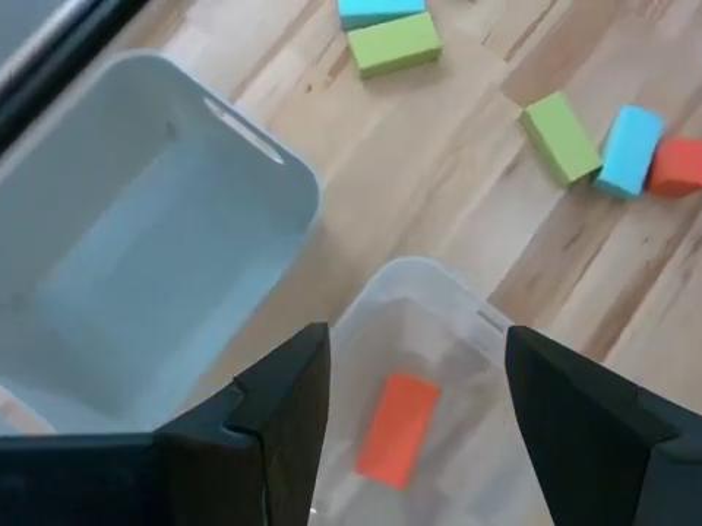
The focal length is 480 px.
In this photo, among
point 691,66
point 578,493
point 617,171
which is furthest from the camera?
point 691,66

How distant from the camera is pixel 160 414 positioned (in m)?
0.308

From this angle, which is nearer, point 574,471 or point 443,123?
point 574,471

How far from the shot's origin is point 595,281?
1.037ft

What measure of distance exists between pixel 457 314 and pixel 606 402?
25.2 cm

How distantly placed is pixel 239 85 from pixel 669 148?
0.300 meters

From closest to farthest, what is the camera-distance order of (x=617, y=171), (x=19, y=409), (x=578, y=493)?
1. (x=578, y=493)
2. (x=19, y=409)
3. (x=617, y=171)

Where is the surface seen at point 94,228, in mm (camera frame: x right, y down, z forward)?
(-169, -23, 326)

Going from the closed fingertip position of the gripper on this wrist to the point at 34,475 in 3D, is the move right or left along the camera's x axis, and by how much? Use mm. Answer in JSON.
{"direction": "left", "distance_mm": 43}

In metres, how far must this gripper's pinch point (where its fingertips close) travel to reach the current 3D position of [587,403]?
0.043

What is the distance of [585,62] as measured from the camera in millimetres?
340

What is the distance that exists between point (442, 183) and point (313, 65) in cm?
12.6

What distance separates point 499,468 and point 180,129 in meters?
0.307

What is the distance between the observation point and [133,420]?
1.005ft

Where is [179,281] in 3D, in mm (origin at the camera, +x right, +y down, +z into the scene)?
(-112, 12, 321)

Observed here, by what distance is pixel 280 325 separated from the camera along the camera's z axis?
31.8 cm

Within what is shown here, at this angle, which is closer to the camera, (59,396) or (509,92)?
(59,396)

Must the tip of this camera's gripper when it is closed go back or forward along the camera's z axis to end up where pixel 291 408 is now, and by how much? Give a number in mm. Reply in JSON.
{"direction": "back", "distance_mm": 34}

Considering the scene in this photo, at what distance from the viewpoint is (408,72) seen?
1.121 ft

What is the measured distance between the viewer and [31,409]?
26.7 cm

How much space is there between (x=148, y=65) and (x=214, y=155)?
0.248 ft

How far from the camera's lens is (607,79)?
337mm

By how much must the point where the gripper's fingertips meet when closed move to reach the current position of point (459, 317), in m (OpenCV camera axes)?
(0.055, 0.017, 0.207)

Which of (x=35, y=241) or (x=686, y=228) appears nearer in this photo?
(x=35, y=241)

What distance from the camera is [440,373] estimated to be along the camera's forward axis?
0.310 meters

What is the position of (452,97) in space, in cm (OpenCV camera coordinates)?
(7.4, -12.0, 33.8)

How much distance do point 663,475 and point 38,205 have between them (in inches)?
12.41
